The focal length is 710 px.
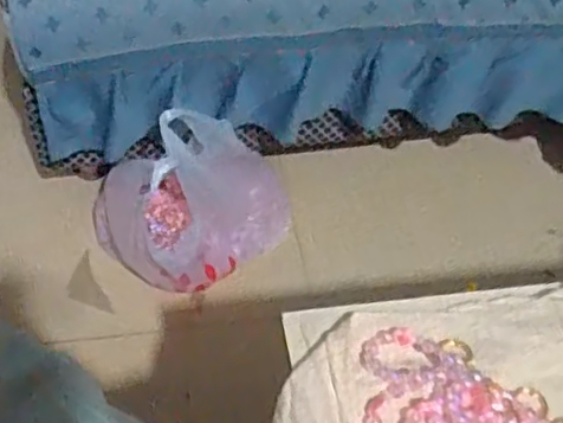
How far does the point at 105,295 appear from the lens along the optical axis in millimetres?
1093

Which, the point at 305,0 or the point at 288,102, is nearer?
the point at 305,0

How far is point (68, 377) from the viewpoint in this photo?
1.099ft

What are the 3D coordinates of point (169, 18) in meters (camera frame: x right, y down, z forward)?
(-0.139, -0.240, 0.866)

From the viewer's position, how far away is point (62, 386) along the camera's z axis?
1.075 feet

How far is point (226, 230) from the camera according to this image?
1087 mm

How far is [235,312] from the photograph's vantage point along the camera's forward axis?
43.82 inches

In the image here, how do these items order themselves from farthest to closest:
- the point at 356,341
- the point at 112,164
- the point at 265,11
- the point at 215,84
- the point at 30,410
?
the point at 112,164 > the point at 215,84 > the point at 265,11 > the point at 356,341 > the point at 30,410

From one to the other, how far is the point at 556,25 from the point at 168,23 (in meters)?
0.509

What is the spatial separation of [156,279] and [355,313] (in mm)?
642

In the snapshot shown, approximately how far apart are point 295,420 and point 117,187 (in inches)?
27.38

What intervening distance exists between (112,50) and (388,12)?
1.152ft

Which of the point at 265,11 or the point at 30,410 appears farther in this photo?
the point at 265,11

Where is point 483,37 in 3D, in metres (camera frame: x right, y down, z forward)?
(0.263, -0.231, 0.978)

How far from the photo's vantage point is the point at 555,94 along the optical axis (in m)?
1.101

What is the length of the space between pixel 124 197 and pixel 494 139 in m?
0.665

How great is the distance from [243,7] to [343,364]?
53.5 cm

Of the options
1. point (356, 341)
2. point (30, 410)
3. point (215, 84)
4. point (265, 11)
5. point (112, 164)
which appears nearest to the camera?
point (30, 410)

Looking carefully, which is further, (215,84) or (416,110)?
(416,110)

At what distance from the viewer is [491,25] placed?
96.2 cm

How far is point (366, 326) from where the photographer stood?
1.662ft

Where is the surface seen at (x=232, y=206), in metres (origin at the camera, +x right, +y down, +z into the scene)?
(-0.078, -0.008, 1.107)

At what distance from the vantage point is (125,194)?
108.7 centimetres
